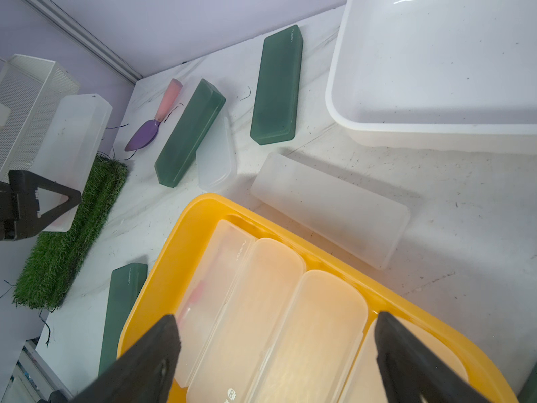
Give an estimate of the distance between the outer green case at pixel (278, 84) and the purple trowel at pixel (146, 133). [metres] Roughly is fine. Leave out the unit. 0.38
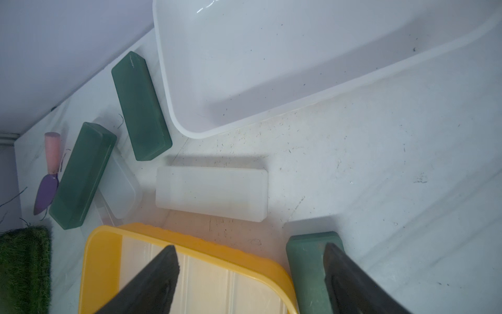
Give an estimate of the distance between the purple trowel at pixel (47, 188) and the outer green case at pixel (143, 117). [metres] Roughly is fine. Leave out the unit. 0.38
